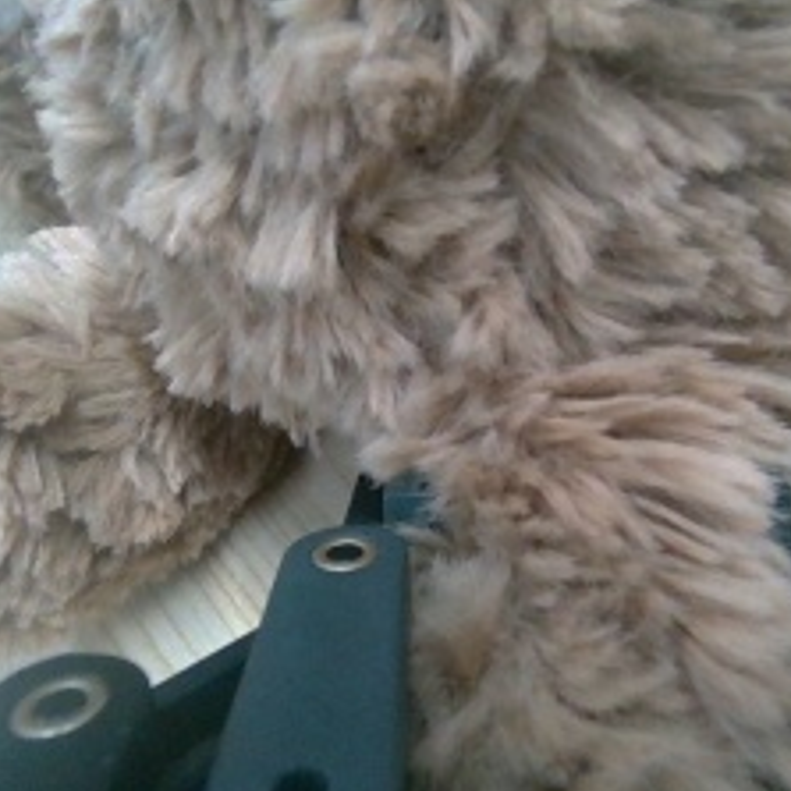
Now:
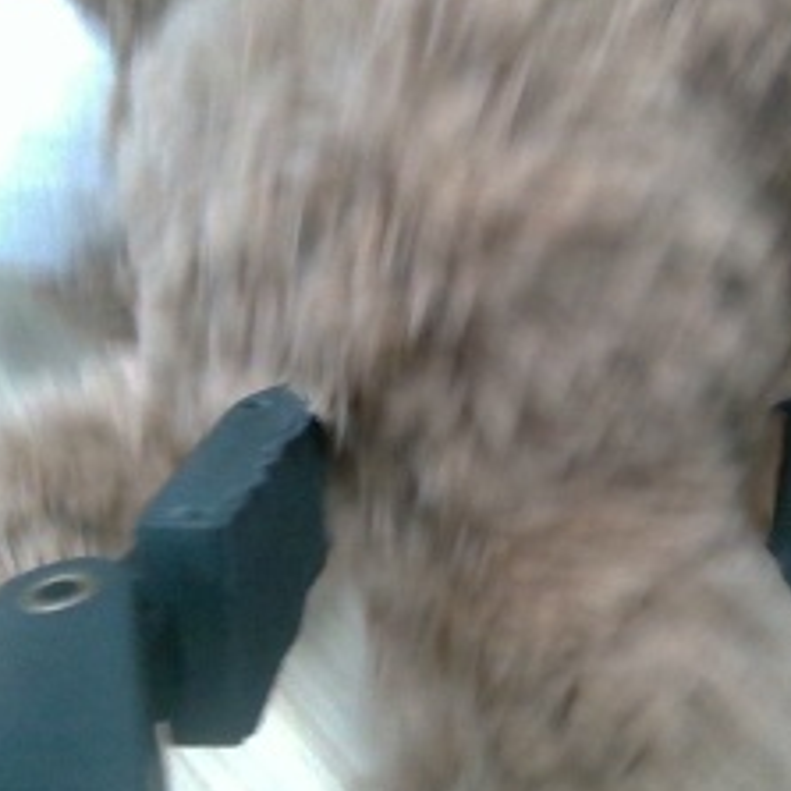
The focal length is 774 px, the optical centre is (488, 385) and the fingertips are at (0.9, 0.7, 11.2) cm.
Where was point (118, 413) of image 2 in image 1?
[55, 299]
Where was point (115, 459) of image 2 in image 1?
[58, 354]
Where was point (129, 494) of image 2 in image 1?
[80, 390]
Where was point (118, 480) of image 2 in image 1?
[65, 378]
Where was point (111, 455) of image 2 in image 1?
[53, 351]
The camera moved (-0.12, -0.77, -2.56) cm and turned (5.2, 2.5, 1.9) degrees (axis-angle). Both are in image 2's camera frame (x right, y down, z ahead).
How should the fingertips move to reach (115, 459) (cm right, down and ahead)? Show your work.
Match in image 1: (58, 354)
Lens distortion: small
With the camera's turn undone = (58, 354) rotated by (-5.2, -2.5, -1.9) degrees = (12, 440)
Shift in x = 12 - 115 = -103 px
Pixels from centre = 12 - 488 = -476 px
Depth = (focal length · move right - pixels from centre · move ahead) / shift = (774 · (-0.12) - (-476) · (-2.56)) / (-103) = (-92.88 - 1218.56) / (-103) = -1311.44 / (-103) = 12.7 cm
Right of the camera = (x - centre x) · depth / focal length = (115 - 488) · 12.7 / 774 = -6.1 cm
Down from the camera = (y - centre y) · depth / focal length = (459 - 385) · 12.7 / 774 = 1.2 cm
From the fingertips = (right, down, depth) - fingertips = (-6.1, 1.2, 12.7) - (0.9, 0.7, 11.2) = (-7.0, 0.5, 1.5) cm
Between the fingers? no
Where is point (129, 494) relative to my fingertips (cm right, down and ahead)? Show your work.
Match in image 1: (80, 390)
Lens distortion: small
With the camera's turn undone = (80, 390) rotated by (-5.2, -2.5, -1.9) degrees = (35, 476)
Shift in x = 35 - 129 = -94 px
Pixels from centre = 35 - 488 = -453 px
Depth = (focal length · move right - pixels from centre · move ahead) / shift = (774 · (-0.12) - (-453) · (-2.56)) / (-94) = (-92.88 - 1159.68) / (-94) = -1252.56 / (-94) = 13.3 cm
Right of the camera = (x - centre x) · depth / focal length = (129 - 488) · 13.3 / 774 = -6.2 cm
Down from the camera = (y - centre y) · depth / focal length = (494 - 385) · 13.3 / 774 = 1.9 cm
From the fingertips = (right, down, depth) - fingertips = (-6.2, 1.9, 13.3) - (0.9, 0.7, 11.2) = (-7.1, 1.2, 2.1) cm
Between the fingers? no
